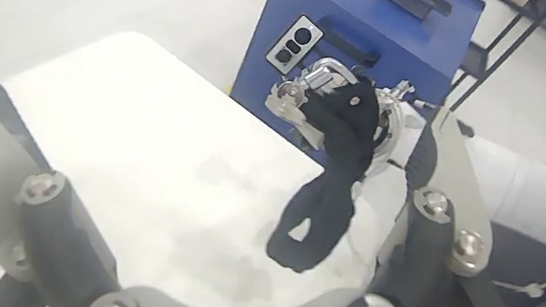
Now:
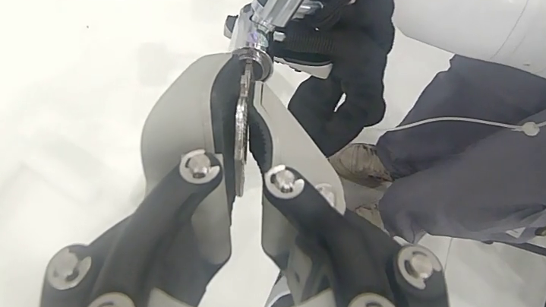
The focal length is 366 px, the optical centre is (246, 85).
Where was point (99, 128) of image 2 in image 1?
[135, 265]
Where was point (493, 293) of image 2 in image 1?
out of view
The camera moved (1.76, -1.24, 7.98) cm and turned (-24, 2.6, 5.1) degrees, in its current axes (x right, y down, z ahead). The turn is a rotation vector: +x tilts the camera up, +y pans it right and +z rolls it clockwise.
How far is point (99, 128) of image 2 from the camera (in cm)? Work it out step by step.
In image 1: (135, 265)
Lens distortion: small
Corrected for the turn = (135, 265) rotated by (24, -2.6, -5.1) degrees = (138, 109)
Shift in x = 138 - 99 = 39 px
Pixels from centre = 138 - 246 = -108 px
Depth = (focal length * move right - pixels from centre * move ahead) / shift = (366 * 1.76 - (-108) * 7.98) / 39 = (644.16 - (-861.84)) / 39 = 1506 / 39 = 38.6 cm
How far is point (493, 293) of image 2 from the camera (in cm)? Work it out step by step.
In image 1: out of view, so can't triangulate
Depth ~ 117.7 cm
